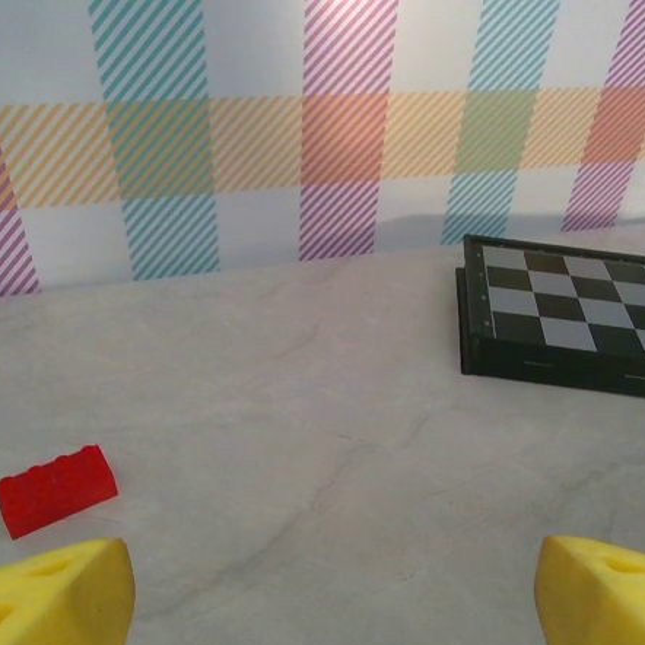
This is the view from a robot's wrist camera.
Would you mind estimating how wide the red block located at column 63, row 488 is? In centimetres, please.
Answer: 3.4
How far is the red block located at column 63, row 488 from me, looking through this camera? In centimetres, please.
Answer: 34.5
